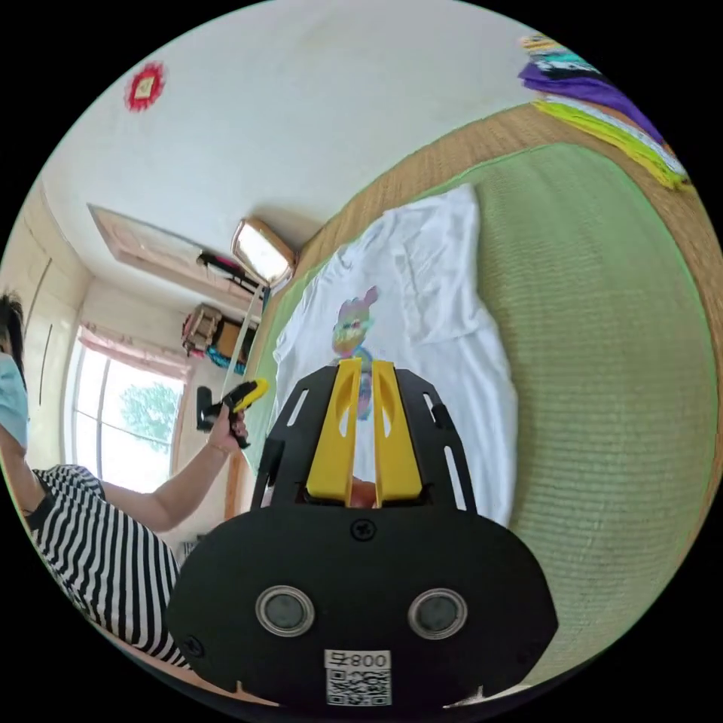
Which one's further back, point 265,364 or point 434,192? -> point 265,364
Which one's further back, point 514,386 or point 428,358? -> point 428,358
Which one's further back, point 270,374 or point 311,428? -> point 270,374
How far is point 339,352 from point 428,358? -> 18.6 cm
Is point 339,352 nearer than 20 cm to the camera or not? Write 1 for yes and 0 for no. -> 0
